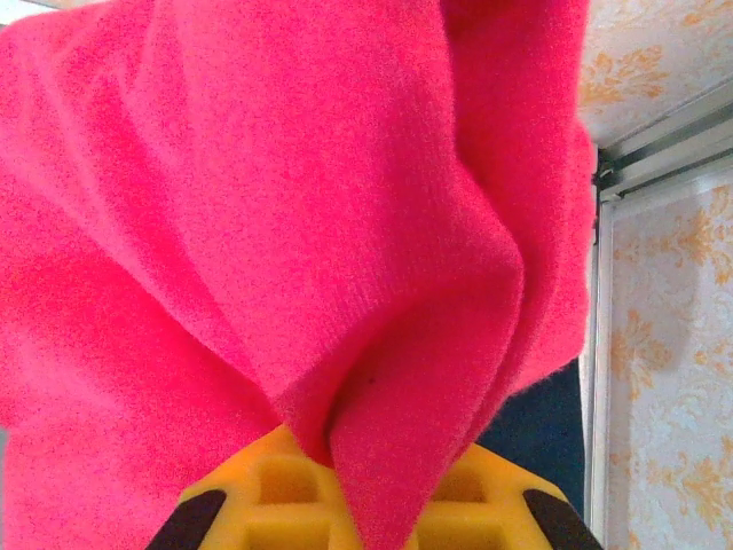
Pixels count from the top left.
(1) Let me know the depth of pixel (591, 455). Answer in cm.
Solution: Somewhere near 30.0 cm.
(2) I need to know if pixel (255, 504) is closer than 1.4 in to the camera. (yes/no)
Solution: no
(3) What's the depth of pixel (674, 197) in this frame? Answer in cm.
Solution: The depth is 27.3 cm.
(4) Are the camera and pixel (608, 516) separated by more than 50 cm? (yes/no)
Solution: no
